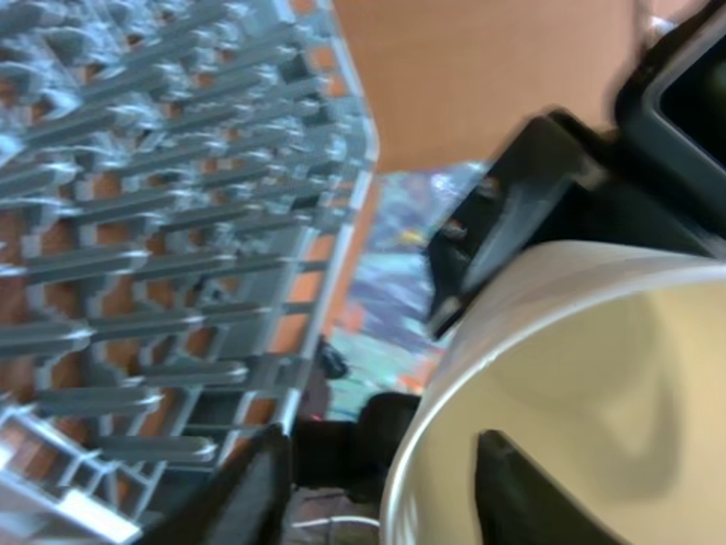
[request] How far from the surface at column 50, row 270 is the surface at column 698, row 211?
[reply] Around 303 mm
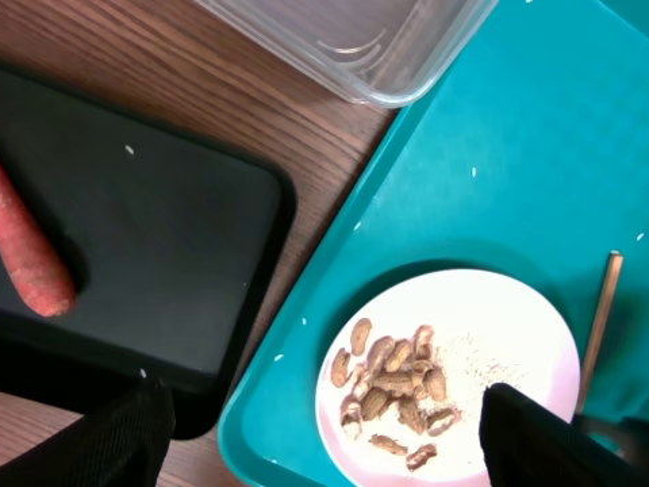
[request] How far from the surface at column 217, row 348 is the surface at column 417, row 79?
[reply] Around 219 mm
